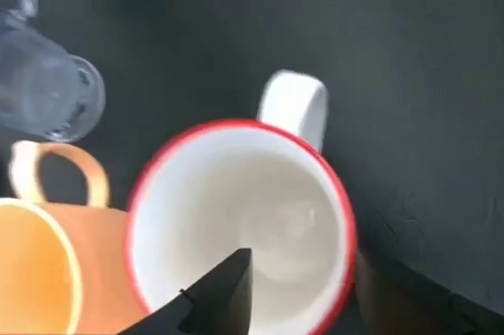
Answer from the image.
Suppose the white mug stays put and the handle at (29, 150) gets nudged toward it. Seen from the camera, does the handle slide left or right?

right

Does nudging the white mug toward the left edge of the picture mean closing in on the handle sideways?

yes

